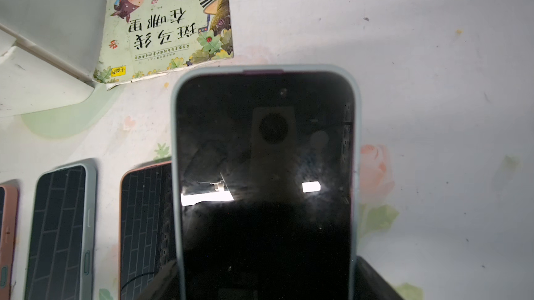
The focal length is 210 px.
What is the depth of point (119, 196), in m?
0.23
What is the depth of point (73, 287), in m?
0.20
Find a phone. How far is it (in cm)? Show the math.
Location: (255, 273)
Opposite edges: (173, 195), (356, 195)
Apparent size = 356 − 173 = 183 px
Actual size ≈ 7.0 cm
Distance from the camera = focal length × actual size / apparent size = 210 × 7.0 / 183 = 8.0 cm
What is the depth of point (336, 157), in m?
0.08
